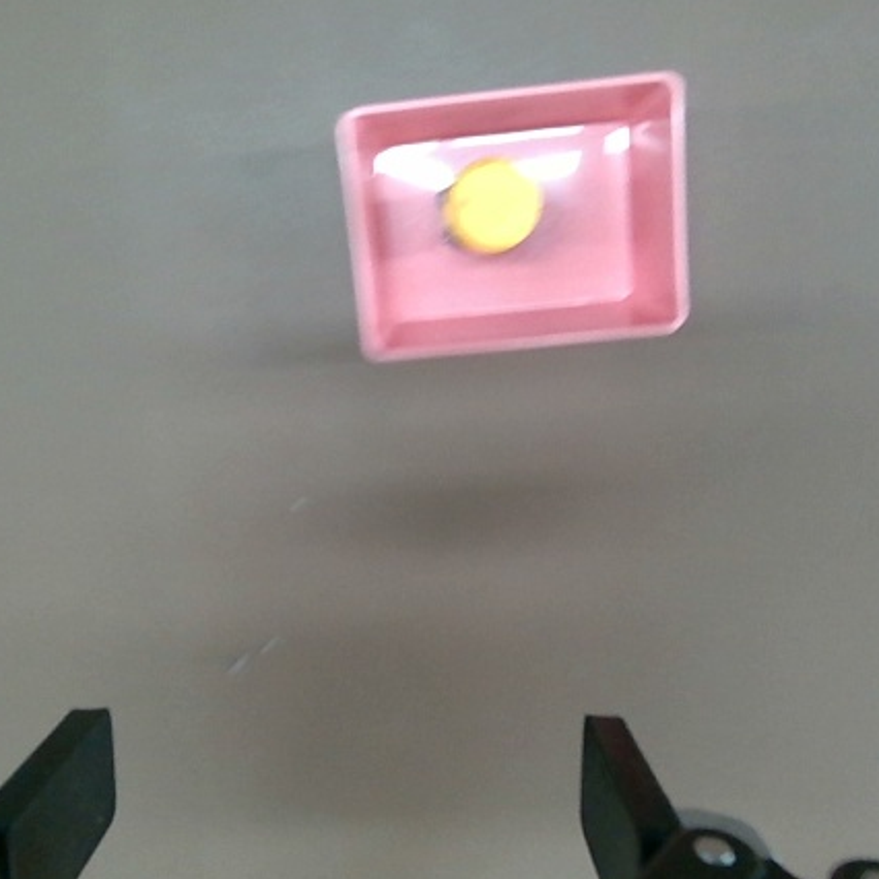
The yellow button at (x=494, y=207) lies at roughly 34 cm from the camera.
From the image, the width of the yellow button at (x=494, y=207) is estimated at 4 cm.
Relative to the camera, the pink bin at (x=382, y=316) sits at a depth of 41 cm.
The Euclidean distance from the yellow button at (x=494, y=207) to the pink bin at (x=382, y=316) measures 9 cm.
